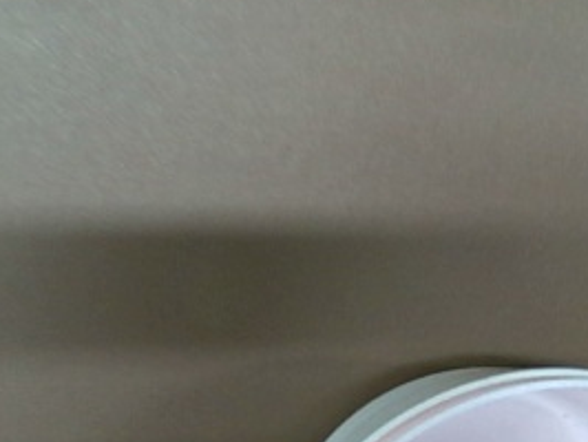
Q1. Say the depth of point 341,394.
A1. Roughly 21.3 cm from the viewpoint.

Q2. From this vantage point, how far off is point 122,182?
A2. Maybe 20.0 cm.

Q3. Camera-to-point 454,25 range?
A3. 20.9 cm, roughly.

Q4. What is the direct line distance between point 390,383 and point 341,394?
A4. Just about 1.3 cm.

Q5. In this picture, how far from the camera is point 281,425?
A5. It's 21.1 cm away.

